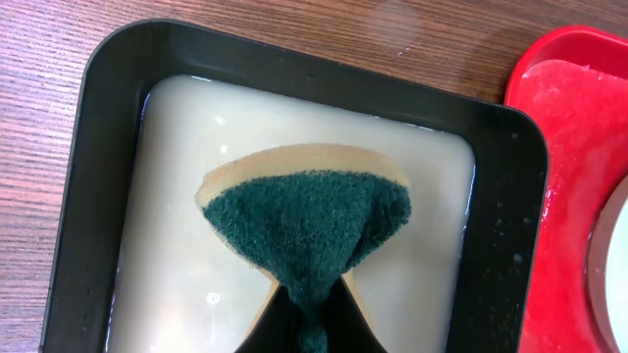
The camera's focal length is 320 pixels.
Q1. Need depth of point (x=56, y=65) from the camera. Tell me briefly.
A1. The photo places point (x=56, y=65) at a depth of 13.6cm.

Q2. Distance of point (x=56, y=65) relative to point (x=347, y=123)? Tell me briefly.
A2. Straight-line distance, point (x=347, y=123) to point (x=56, y=65): 13.2cm.

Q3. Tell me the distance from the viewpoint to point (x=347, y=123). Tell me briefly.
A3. The distance between the lens and point (x=347, y=123) is 16.0cm.

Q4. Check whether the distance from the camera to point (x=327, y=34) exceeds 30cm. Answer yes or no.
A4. no

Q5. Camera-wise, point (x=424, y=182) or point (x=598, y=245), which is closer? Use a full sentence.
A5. When point (x=424, y=182) and point (x=598, y=245) are compared by distance to the camera, the closer is point (x=424, y=182).

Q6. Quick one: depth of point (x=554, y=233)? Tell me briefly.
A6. The distance from the camera to point (x=554, y=233) is 19.4cm.

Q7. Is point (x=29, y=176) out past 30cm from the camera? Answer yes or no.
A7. no

